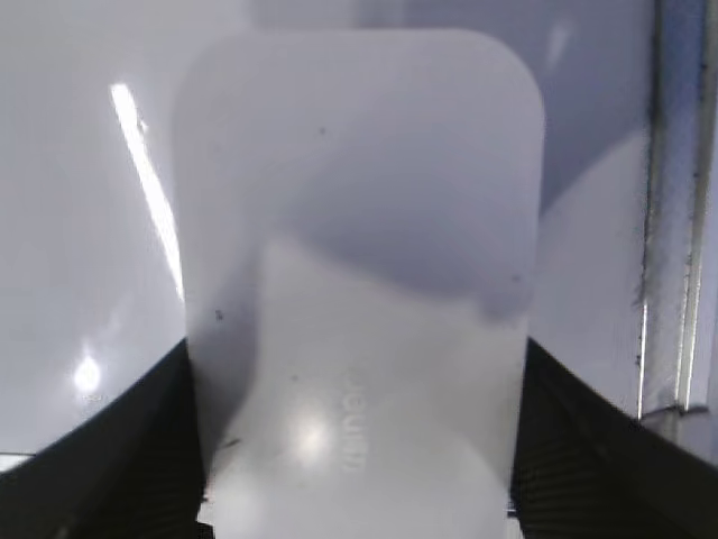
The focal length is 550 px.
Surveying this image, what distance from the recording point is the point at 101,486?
0.067 meters

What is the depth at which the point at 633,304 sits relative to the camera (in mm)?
164

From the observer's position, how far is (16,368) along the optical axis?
0.757ft

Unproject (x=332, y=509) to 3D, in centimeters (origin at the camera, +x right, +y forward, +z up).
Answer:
(-0.6, 11.5, -5.4)

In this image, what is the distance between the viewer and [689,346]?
6.47 inches

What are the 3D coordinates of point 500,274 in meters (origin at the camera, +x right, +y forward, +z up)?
(0.026, 0.103, -0.005)

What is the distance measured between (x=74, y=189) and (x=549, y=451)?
0.558 feet

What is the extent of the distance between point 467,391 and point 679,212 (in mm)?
86

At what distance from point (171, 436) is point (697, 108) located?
0.142 meters

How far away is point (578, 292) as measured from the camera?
0.167 m

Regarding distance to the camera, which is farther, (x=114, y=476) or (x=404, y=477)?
(x=404, y=477)

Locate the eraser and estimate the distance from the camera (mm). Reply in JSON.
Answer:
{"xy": [359, 258], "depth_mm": 102}

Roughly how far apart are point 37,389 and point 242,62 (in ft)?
0.664

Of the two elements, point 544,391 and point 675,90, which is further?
point 675,90

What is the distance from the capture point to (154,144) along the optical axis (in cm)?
17.5

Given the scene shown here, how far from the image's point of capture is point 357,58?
94mm

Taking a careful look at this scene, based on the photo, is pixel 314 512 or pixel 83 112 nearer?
pixel 314 512

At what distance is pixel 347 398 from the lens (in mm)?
110
